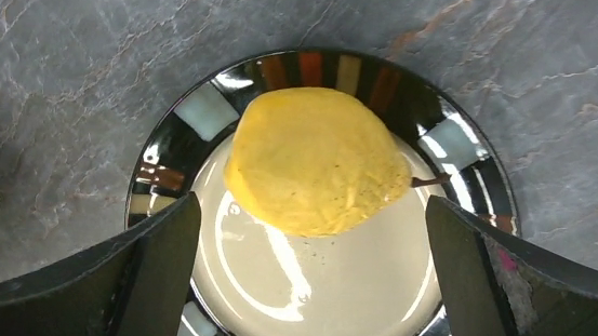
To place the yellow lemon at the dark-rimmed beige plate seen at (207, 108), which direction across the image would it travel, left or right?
left
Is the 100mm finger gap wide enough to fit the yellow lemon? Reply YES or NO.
YES
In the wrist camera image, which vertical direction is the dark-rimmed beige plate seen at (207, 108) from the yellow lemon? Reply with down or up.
up
